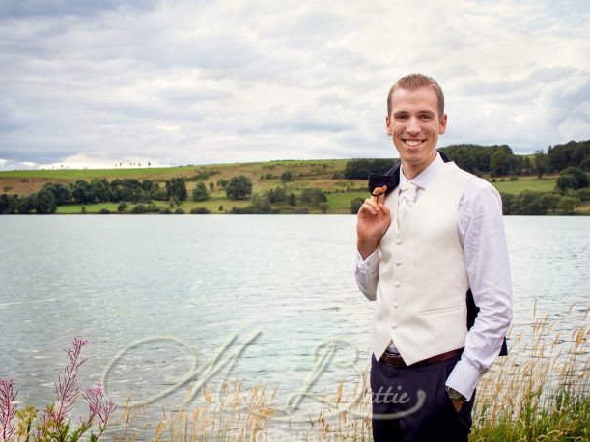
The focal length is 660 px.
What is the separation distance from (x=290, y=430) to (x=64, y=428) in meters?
8.25

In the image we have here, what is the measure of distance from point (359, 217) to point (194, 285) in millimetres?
40903

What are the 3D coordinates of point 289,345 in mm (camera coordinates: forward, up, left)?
(23363, -4370, 205)

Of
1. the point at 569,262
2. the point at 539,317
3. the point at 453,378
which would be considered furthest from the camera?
the point at 569,262

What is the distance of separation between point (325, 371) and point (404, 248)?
606 inches

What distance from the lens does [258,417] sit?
29.9 ft

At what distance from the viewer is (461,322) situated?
3453 millimetres

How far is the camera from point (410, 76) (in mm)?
3662

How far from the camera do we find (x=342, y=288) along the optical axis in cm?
4215

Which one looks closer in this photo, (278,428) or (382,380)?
(382,380)

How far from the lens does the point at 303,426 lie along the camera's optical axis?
12892 millimetres

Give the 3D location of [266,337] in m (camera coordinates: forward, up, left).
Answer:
(25.05, -4.40, 1.06)

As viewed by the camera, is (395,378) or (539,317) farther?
(539,317)

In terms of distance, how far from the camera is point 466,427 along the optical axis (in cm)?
344

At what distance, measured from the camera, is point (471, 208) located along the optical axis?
131 inches

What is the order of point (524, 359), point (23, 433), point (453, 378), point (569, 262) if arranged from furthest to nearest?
point (569, 262), point (524, 359), point (23, 433), point (453, 378)

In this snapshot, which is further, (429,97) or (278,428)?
(278,428)

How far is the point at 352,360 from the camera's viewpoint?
1787 cm

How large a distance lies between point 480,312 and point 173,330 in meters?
24.9

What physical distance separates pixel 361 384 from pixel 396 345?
41.1 feet

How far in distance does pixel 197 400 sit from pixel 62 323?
15.4 meters

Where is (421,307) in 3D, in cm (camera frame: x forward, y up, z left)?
(347, -45, -66)

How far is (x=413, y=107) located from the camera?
141 inches
